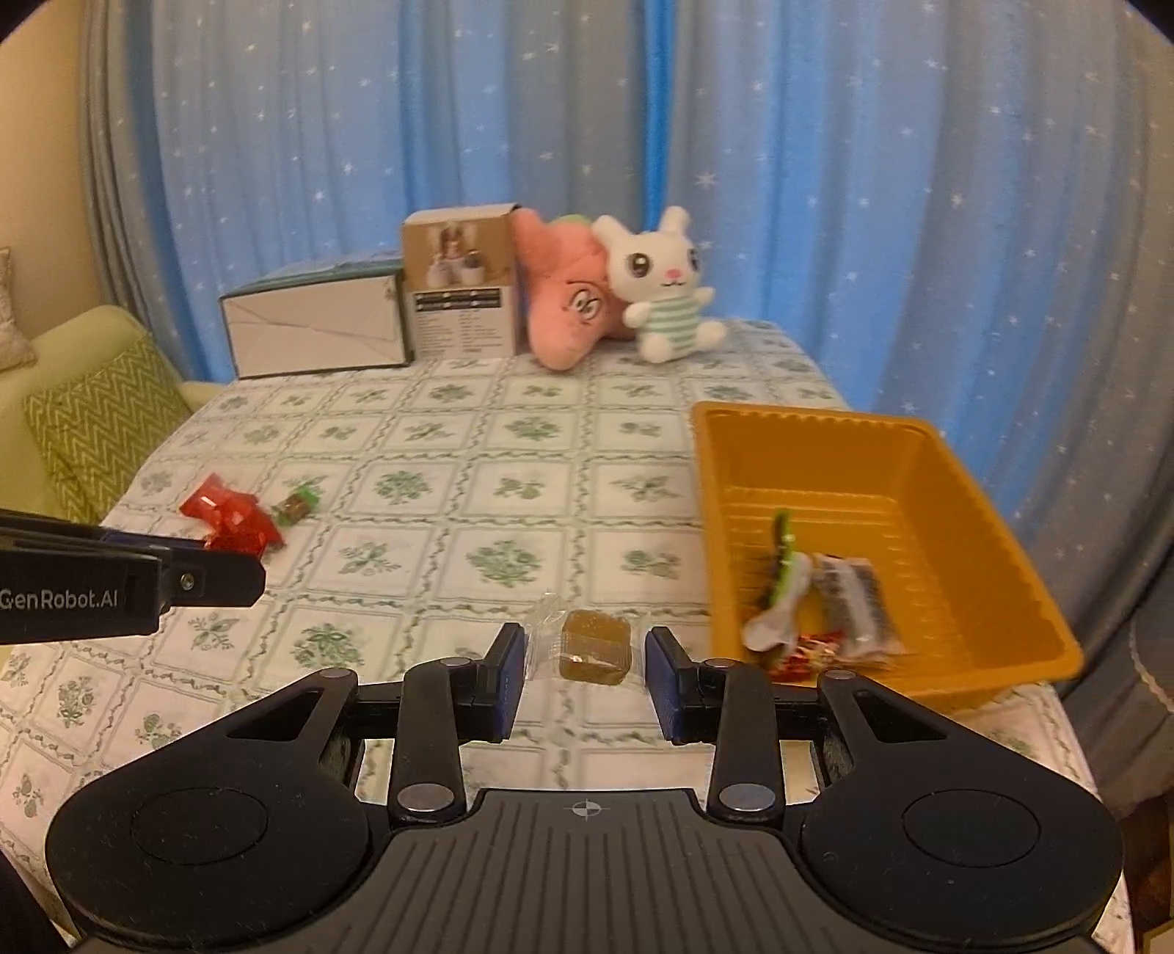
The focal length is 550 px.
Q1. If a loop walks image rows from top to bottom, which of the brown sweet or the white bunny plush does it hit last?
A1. the brown sweet

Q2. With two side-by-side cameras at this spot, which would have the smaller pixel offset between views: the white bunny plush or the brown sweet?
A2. the white bunny plush

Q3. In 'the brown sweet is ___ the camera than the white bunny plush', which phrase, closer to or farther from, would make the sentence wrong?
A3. farther from

